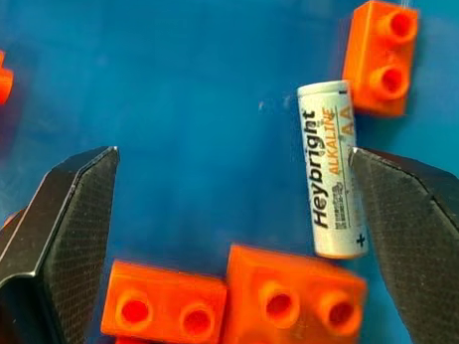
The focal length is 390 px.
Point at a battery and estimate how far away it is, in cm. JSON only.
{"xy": [333, 169], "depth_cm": 11.8}
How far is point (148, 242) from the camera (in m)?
0.122
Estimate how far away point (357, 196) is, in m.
0.117
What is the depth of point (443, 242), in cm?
6.7
